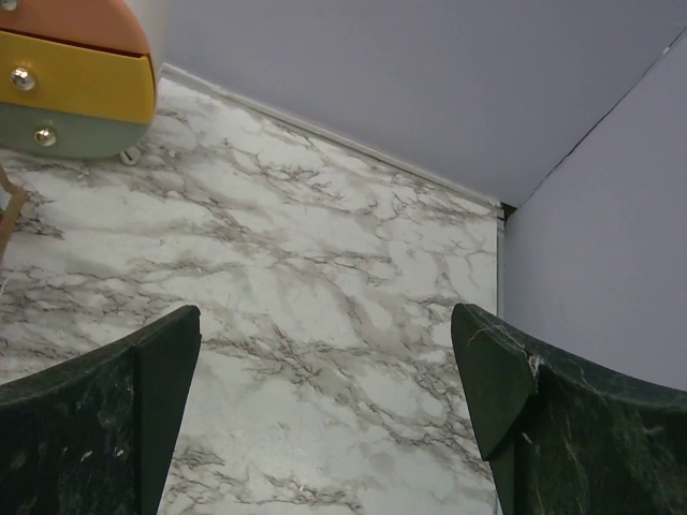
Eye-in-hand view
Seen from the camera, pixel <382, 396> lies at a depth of 491 millimeters.
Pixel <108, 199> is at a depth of 522 millimeters.
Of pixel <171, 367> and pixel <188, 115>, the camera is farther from pixel <188, 115>.
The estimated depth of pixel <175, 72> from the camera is 683 millimeters.
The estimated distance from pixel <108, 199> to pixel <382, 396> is 412 millimeters.
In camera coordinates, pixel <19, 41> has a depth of 389 millimeters.
